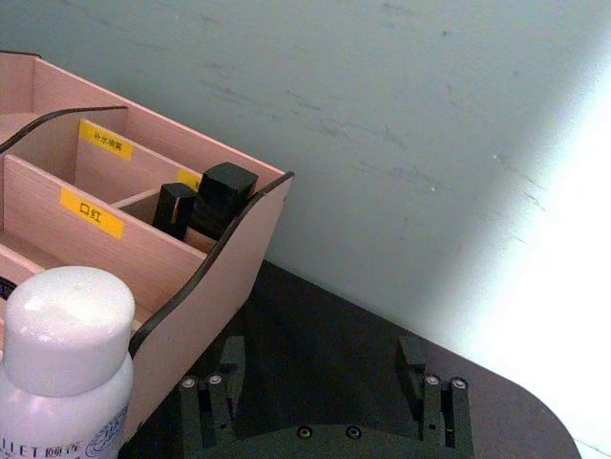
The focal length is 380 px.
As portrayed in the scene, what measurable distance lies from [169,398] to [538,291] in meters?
0.36

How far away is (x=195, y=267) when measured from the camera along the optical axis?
0.756 ft

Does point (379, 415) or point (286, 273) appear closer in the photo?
point (379, 415)

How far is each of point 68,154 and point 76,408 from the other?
0.24 m

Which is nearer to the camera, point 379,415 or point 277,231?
point 379,415

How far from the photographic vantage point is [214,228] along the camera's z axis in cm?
24.3

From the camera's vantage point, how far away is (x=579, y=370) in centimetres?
40.5

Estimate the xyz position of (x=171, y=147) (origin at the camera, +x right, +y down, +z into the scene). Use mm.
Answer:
(-118, -74, 337)

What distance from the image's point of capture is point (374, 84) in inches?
14.27

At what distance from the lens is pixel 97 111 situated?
0.30 m

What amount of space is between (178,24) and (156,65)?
52 millimetres

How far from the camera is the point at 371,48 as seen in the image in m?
0.35

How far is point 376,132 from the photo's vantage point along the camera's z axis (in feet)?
1.24

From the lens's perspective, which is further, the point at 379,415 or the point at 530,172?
the point at 530,172

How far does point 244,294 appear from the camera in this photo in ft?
1.15

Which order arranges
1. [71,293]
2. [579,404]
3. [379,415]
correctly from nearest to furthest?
[71,293] → [379,415] → [579,404]

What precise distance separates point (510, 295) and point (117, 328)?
15.62 inches

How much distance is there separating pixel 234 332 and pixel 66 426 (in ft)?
0.71

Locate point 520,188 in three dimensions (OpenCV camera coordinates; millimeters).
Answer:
(210, -39, 359)

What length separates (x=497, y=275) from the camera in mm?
394

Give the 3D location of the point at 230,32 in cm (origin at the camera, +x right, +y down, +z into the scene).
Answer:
(-7.4, -20.1, 38.2)

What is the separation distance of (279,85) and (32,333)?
0.34 m

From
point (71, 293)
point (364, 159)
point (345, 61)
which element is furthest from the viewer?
point (364, 159)
